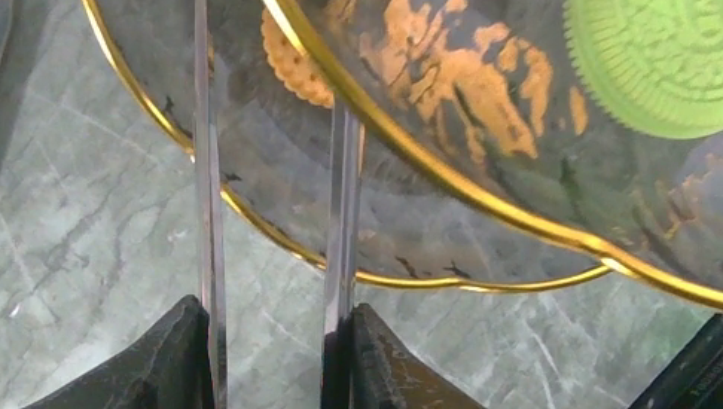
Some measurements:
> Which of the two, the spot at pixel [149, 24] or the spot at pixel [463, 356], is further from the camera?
spot at pixel [463, 356]
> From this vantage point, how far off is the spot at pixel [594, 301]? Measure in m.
0.255
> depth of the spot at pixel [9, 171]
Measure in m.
0.194
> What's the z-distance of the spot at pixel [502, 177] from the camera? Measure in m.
0.092
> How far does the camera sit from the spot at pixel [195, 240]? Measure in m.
0.212
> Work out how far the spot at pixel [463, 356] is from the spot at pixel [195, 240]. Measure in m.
0.108
